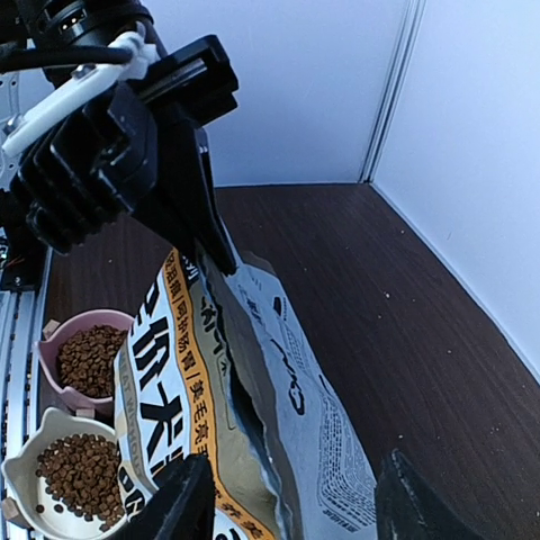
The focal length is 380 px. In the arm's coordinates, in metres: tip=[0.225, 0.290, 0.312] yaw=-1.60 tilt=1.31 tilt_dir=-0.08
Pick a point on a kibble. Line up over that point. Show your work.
Kibble: at (84, 488)
Going straight down, the gripper lands at: (265, 521)
Gap right in the image ~ -0.143 m
Gap up in the image ~ 0.050 m
Image right, in the arm's axes = (cos(yaw), sin(yaw)) = (cos(-1.60), sin(-1.60)) = (-0.029, -1.000)
Image up, in the arm's axes = (-sin(yaw), cos(yaw)) = (1.000, -0.029)
Move = gap right * image right + gap up * image up = -0.143 * (-0.029, -1.000) + 0.050 * (1.000, -0.029) = (0.054, 0.142) m
Goal = tip + move = (0.225, 0.290) + (0.054, 0.142) = (0.279, 0.432) m
Length of the move = sqrt(0.054**2 + 0.142**2) = 0.152 m
Lined up before the move (within 0.02 m)? 0.152 >= 0.02, so no
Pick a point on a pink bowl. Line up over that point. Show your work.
Pink bowl: at (97, 317)
Going straight down, the gripper lands at: (265, 521)
Gap right in the image ~ -0.188 m
Gap up in the image ~ 0.249 m
Image right, in the arm's axes = (cos(yaw), sin(yaw)) = (cos(-1.60), sin(-1.60)) = (-0.029, -1.000)
Image up, in the arm's axes = (-sin(yaw), cos(yaw)) = (1.000, -0.029)
Move = gap right * image right + gap up * image up = -0.188 * (-0.029, -1.000) + 0.249 * (1.000, -0.029) = (0.254, 0.181) m
Goal = tip + move = (0.225, 0.290) + (0.254, 0.181) = (0.479, 0.471) m
Length of the move = sqrt(0.254**2 + 0.181**2) = 0.312 m
Lined up before the move (within 0.02 m)? 0.312 >= 0.02, so no
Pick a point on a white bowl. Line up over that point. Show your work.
White bowl: at (27, 488)
Going straight down, the gripper lands at: (265, 521)
Gap right in the image ~ -0.204 m
Gap up in the image ~ 0.035 m
Image right, in the arm's axes = (cos(yaw), sin(yaw)) = (cos(-1.60), sin(-1.60)) = (-0.029, -1.000)
Image up, in the arm's axes = (-sin(yaw), cos(yaw)) = (1.000, -0.029)
Move = gap right * image right + gap up * image up = -0.204 * (-0.029, -1.000) + 0.035 * (1.000, -0.029) = (0.041, 0.203) m
Goal = tip + move = (0.225, 0.290) + (0.041, 0.203) = (0.266, 0.493) m
Length of the move = sqrt(0.041**2 + 0.203**2) = 0.207 m
Lined up before the move (within 0.02 m)? 0.207 >= 0.02, so no
